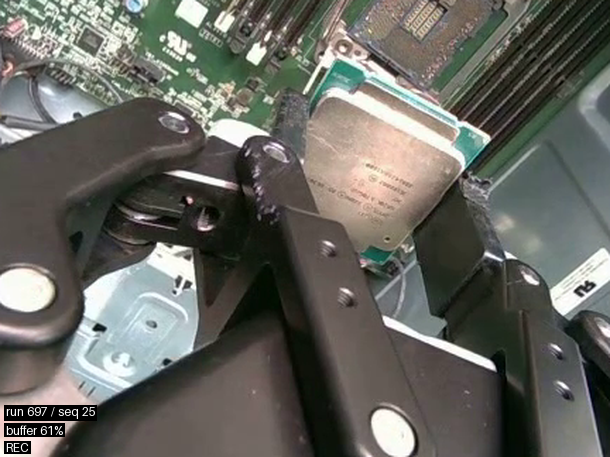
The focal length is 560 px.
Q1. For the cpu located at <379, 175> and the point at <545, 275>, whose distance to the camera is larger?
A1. point at <545, 275>

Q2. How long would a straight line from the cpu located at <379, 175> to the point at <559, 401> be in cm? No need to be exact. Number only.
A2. 8

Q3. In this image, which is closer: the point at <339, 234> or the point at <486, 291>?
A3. point at <339, 234>

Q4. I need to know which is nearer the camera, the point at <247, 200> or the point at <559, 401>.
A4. point at <559, 401>

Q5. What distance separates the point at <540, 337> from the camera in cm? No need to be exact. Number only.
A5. 10

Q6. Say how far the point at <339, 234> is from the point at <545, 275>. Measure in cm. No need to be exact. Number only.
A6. 18

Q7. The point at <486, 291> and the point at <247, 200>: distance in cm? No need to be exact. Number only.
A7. 5

